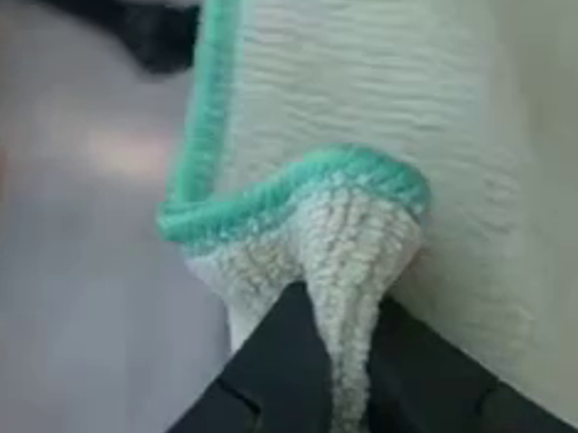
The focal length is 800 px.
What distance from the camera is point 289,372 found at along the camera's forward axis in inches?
3.03

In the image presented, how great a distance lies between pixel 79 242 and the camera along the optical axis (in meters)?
3.907

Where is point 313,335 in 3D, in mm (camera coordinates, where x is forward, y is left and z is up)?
(87, -2, -13)

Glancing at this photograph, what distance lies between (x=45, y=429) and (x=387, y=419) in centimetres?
379.8

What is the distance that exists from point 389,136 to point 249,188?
2.3 cm

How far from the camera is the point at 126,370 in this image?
123.36 inches

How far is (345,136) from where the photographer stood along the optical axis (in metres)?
0.118

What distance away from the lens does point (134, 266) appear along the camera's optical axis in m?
3.346

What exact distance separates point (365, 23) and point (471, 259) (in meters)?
0.039

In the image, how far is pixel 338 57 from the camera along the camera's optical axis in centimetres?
12.1

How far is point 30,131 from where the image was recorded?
5.026 metres

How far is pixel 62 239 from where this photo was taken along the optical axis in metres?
4.112

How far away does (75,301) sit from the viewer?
12.296ft

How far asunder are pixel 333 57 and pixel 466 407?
6.5 centimetres

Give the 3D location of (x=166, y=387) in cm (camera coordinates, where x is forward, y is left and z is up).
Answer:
(286.5, 44.6, -60.9)

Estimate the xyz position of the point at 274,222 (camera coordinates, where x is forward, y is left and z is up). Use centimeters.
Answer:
(10.9, 0.2, -0.1)

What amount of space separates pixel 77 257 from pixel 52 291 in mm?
282
